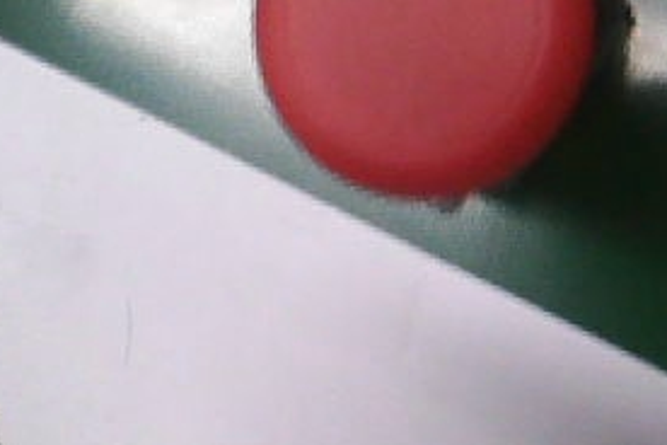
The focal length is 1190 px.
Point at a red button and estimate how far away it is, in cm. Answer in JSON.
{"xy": [426, 10], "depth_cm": 10.2}
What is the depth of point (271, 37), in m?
0.11
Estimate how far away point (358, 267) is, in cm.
27.7
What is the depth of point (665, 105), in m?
0.20
